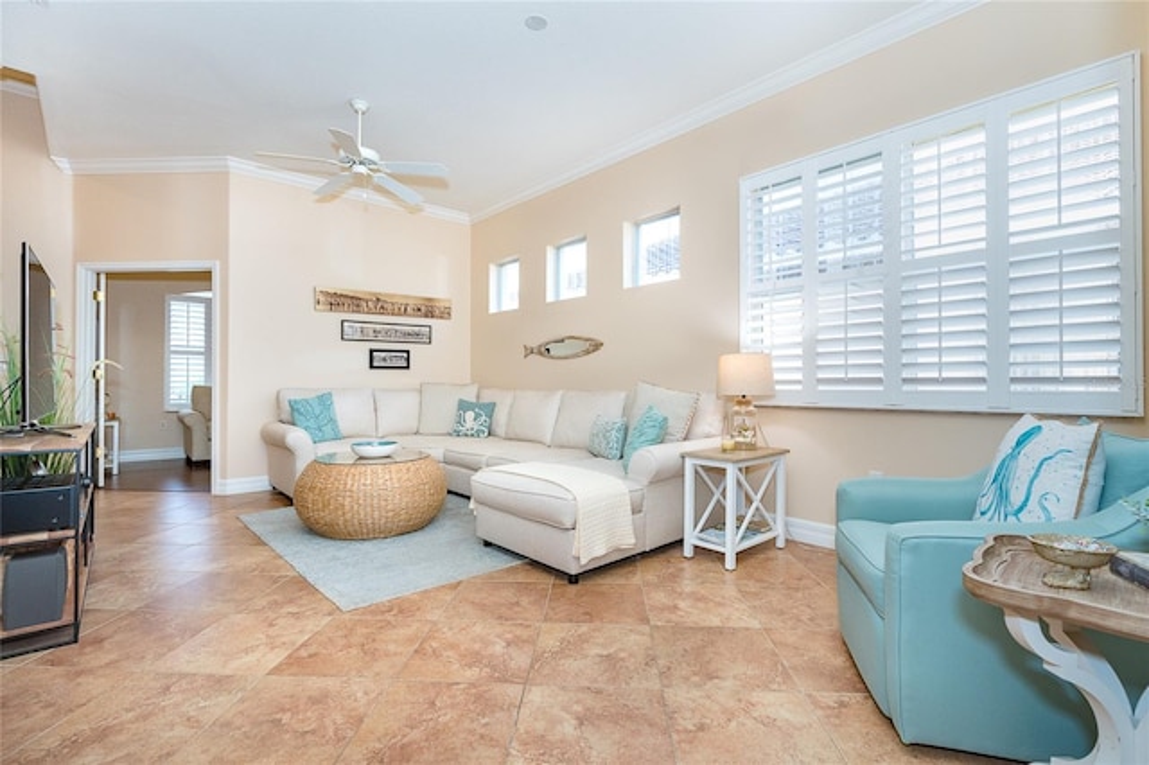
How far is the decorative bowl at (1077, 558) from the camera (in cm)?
104.9
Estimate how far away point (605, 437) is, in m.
3.65
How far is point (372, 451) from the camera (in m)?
3.42
